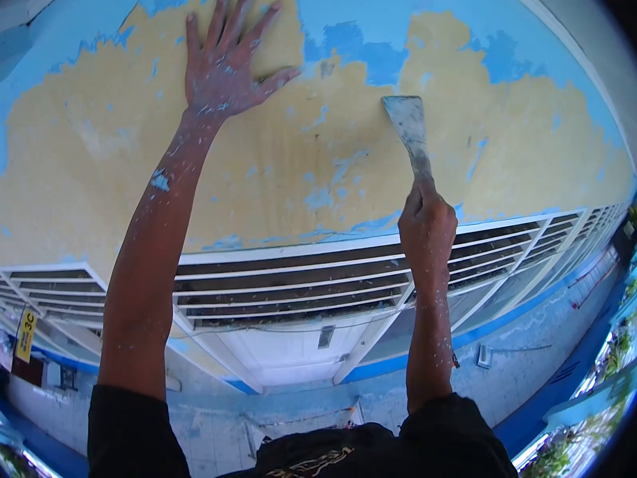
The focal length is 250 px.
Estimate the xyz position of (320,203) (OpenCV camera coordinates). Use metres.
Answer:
(0.005, -0.066, 0.458)

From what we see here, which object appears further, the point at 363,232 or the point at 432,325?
the point at 363,232

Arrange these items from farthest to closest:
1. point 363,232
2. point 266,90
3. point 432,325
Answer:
point 363,232
point 432,325
point 266,90

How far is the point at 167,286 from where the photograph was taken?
21.1 cm

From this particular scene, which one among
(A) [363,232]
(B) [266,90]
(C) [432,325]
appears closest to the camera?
(B) [266,90]

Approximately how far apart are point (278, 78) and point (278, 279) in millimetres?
532

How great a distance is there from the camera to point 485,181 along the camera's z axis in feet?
1.621

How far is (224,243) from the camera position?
1.614ft

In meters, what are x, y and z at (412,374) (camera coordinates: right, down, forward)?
(0.158, 0.220, 0.336)

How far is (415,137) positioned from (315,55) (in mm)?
189

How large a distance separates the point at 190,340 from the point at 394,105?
43.94 inches

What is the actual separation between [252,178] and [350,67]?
0.238m

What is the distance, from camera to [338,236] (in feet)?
1.749

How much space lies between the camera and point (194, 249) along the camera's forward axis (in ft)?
1.602

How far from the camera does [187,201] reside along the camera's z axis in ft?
0.783

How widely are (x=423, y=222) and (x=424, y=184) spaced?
0.182 ft

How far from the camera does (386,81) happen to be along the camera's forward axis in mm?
299

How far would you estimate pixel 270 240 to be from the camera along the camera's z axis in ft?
1.671

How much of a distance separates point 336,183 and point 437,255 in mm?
223

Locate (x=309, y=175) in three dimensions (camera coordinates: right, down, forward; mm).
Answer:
(-15, -108, 408)

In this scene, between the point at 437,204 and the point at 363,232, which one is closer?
the point at 437,204

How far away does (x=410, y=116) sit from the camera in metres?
0.325
